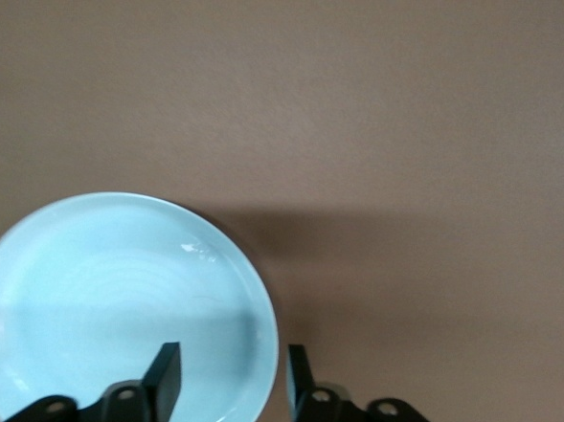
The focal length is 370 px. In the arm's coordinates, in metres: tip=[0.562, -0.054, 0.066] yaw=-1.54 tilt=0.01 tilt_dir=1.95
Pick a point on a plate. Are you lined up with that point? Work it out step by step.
Plate: at (101, 277)
Spot straight below the gripper: (243, 312)
Error right in the picture: about -0.090 m
Error up in the picture: about 0.023 m
Picture right, in the arm's axes = (cos(yaw), sin(yaw)) = (cos(-1.54), sin(-1.54)) = (0.031, -1.000)
Picture up, in the arm's axes = (-sin(yaw), cos(yaw)) = (1.000, 0.031)
Move = error right * picture right + error up * picture up = -0.090 * (0.031, -1.000) + 0.023 * (1.000, 0.031) = (0.020, 0.091) m
New position = tip + move = (0.562, -0.054) + (0.020, 0.091) = (0.582, 0.037) m
Length of the move = sqrt(0.020^2 + 0.091^2) = 0.093 m
Lined up (within 0.02 m)? 0.093 >= 0.02, so no
